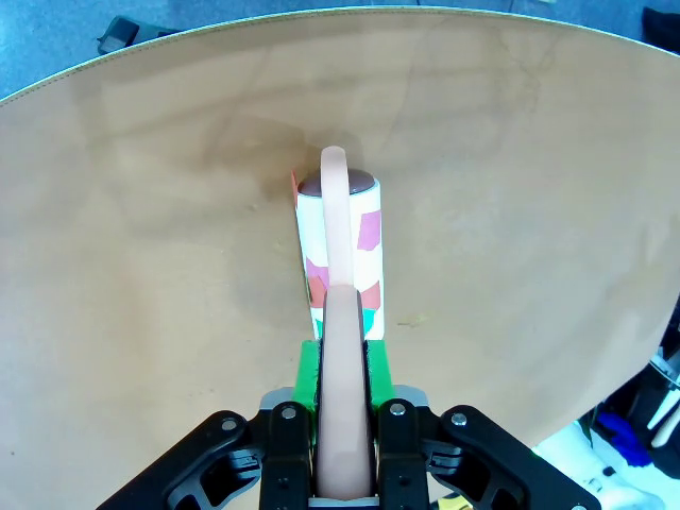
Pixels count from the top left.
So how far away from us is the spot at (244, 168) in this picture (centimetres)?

It's roughly 20.2 cm from the lens.

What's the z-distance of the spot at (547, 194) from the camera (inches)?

11.3 in, roughly.

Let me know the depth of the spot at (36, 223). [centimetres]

The depth is 17.1 cm.

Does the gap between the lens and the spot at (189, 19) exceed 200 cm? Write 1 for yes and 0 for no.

0

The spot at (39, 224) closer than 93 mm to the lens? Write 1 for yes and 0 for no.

0

